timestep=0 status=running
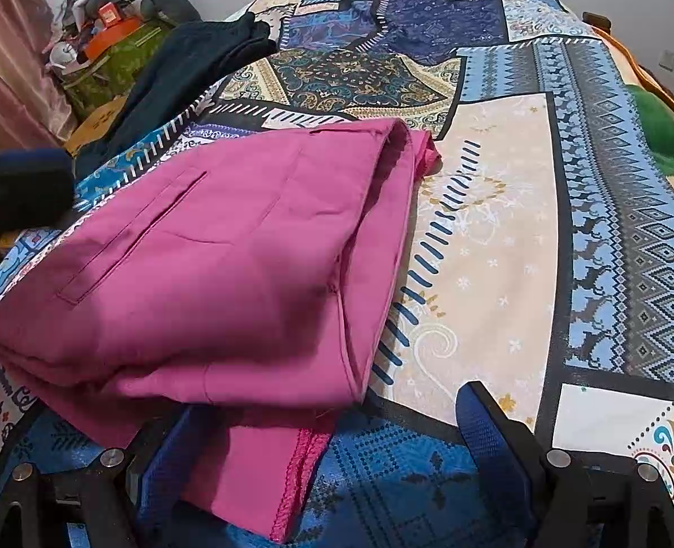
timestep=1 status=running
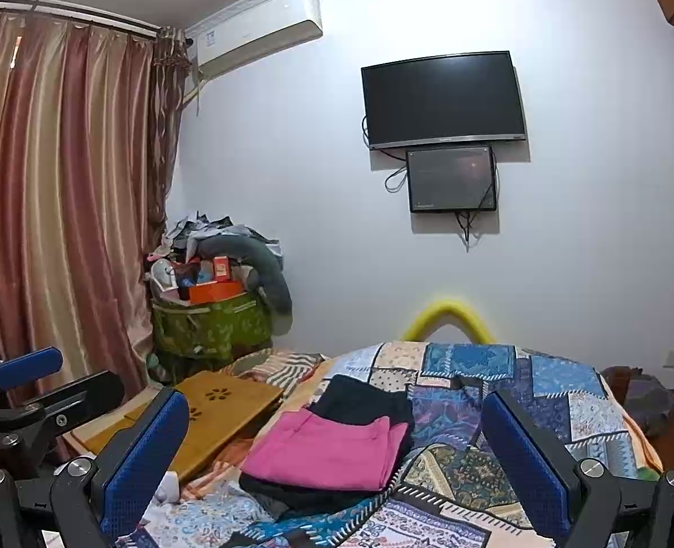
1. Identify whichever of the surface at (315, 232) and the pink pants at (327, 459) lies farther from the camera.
the surface at (315, 232)
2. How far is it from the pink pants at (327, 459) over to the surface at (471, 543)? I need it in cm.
26 cm
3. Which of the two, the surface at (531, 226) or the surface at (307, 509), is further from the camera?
the surface at (531, 226)
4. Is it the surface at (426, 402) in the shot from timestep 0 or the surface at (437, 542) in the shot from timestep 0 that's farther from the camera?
the surface at (426, 402) in the shot from timestep 0
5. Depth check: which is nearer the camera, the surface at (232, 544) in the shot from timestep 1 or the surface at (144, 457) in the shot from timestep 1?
the surface at (144, 457) in the shot from timestep 1
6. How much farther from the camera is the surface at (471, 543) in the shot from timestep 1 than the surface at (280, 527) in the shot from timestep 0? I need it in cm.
27 cm
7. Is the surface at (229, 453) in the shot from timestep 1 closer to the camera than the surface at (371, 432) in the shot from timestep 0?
no
